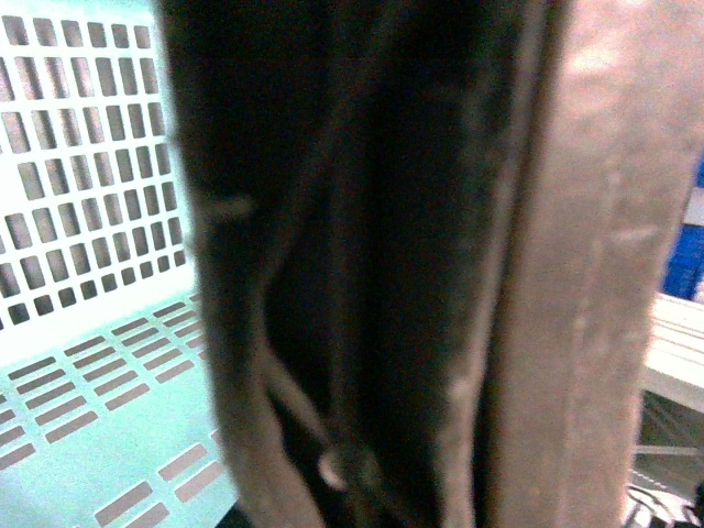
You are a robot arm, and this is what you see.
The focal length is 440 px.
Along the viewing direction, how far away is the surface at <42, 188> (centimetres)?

25.2 centimetres

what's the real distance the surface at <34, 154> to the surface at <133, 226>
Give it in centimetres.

7.0 centimetres

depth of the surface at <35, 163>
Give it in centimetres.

24.5 centimetres

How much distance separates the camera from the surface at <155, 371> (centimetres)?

26.6 centimetres

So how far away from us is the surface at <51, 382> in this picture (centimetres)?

24.9 centimetres

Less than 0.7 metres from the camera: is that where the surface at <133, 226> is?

yes

